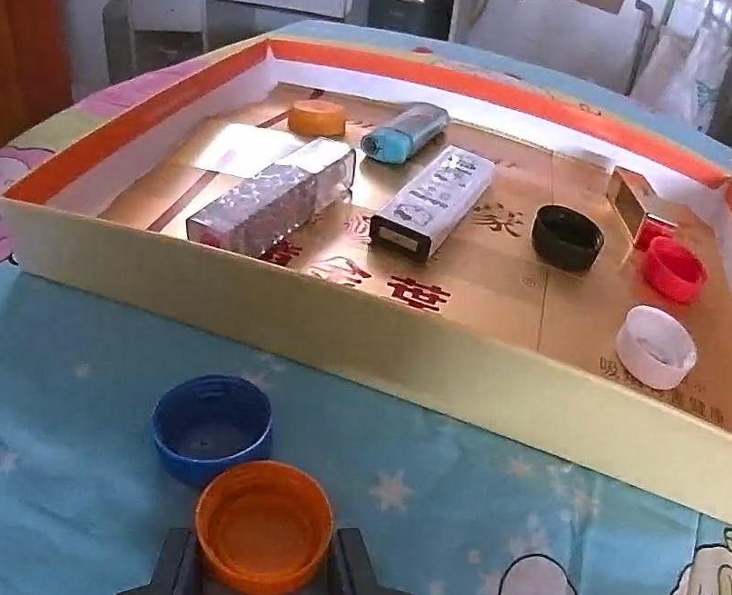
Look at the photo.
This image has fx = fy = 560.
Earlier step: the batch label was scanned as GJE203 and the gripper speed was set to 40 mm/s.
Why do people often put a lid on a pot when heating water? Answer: It keeps the heat in so the water boils sooner.
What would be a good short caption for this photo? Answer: Sorting small items on a table
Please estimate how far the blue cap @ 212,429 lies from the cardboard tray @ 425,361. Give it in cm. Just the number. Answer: 5.8
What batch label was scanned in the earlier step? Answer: GJE203
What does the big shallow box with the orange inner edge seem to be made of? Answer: Printed cardboard
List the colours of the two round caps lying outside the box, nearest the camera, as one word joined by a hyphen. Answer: Blue-orange
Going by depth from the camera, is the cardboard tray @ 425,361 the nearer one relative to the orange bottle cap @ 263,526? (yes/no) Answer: no
